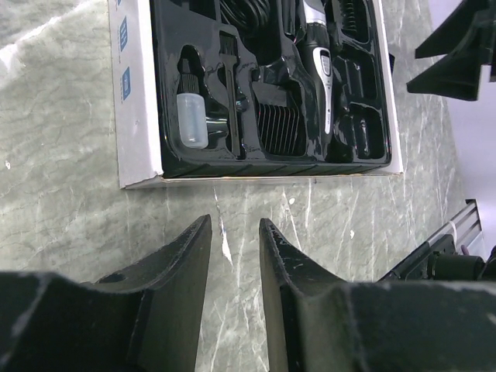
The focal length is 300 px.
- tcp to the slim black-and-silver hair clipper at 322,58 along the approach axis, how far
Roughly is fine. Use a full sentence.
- Along the gripper's pointing direction, the slim black-and-silver hair clipper at 322,58 lies ahead of the fingertips by 18 centimetres.
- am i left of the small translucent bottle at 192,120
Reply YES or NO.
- NO
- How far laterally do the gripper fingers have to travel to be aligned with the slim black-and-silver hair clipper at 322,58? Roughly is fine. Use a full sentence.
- The lateral offset of the slim black-and-silver hair clipper at 322,58 from the gripper fingertips is 7 centimetres right.
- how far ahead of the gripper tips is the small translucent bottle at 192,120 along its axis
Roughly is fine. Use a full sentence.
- The forward offset of the small translucent bottle at 192,120 from the gripper's fingertips along the gripper's pointing direction is 6 centimetres.
